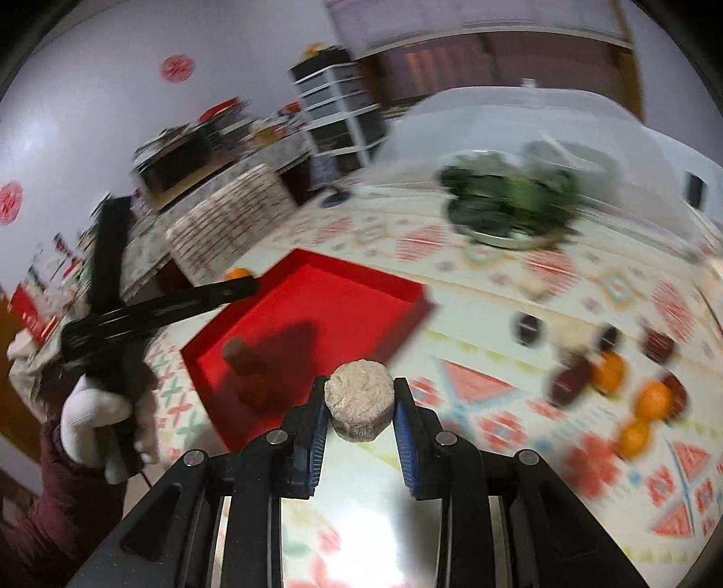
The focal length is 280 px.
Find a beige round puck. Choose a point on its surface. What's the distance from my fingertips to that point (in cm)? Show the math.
Where the fingertips would meet: pixel (359, 388), depth ≈ 12.9 cm
Beige round puck: pixel (360, 399), depth ≈ 10.2 cm
Ahead = object depth - fingertip depth = 10.2 - 12.9 = -2.7 cm
Right of the fingertips ≈ 0.0 cm
Down from the fingertips ≈ -0.4 cm
Total distance = √(ahead² + right² + down²) = √((-2.7)² + 0.0² + (-0.4)²) = 2.7 cm
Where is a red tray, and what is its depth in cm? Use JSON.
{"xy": [316, 294], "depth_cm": 35.8}
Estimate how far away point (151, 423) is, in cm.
16.5
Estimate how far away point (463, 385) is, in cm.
21.3
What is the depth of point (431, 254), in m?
0.348
